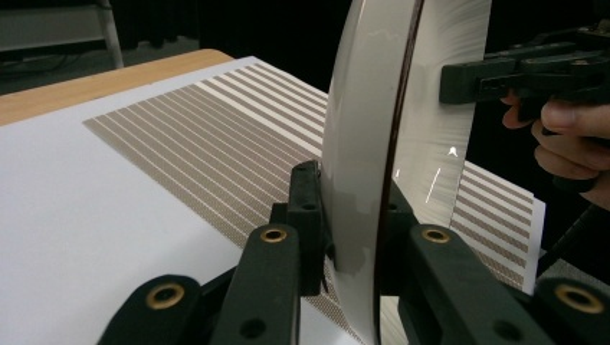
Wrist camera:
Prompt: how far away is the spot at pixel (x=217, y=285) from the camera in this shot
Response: 68 mm, roughly.

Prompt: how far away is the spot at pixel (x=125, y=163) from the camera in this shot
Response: 305 mm, roughly.

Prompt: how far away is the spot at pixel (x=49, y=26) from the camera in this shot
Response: 1284 mm, roughly.

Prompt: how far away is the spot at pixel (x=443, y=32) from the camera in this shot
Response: 182 mm, roughly.

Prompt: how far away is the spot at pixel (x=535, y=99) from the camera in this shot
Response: 199 mm, roughly.

